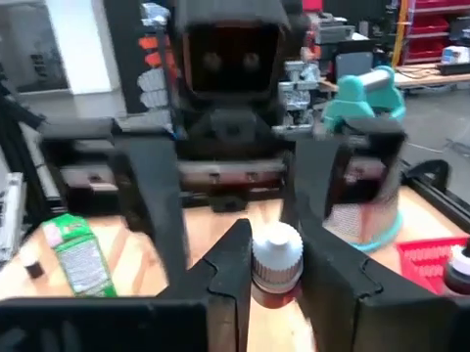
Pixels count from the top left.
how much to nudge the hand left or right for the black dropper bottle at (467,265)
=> 7.9 inches to the right to line up with the black dropper bottle at (467,265).
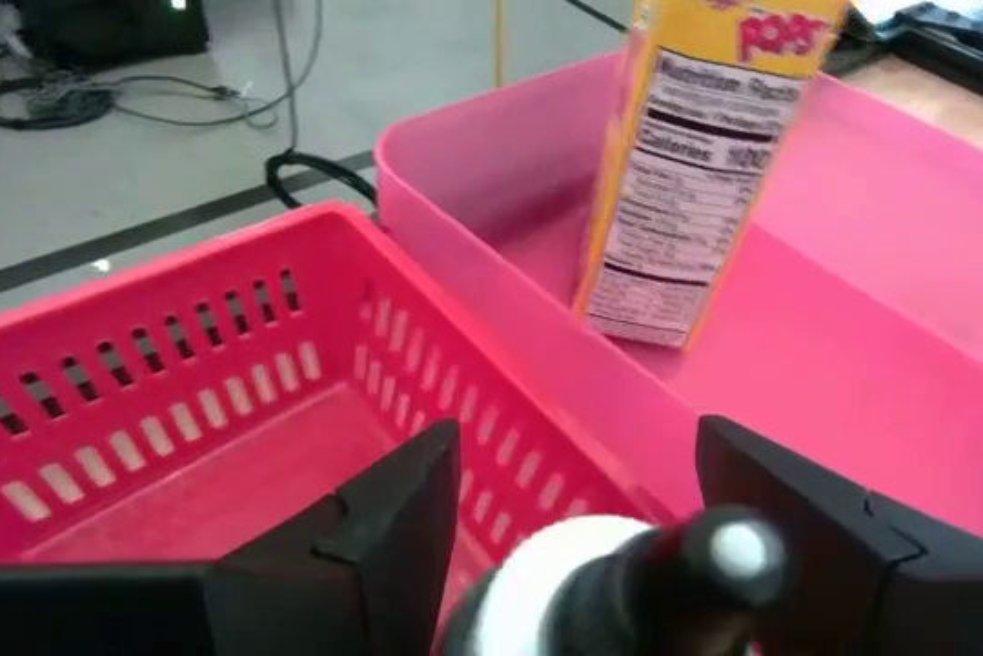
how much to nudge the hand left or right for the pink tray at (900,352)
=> 5.6 inches to the right to line up with the pink tray at (900,352).
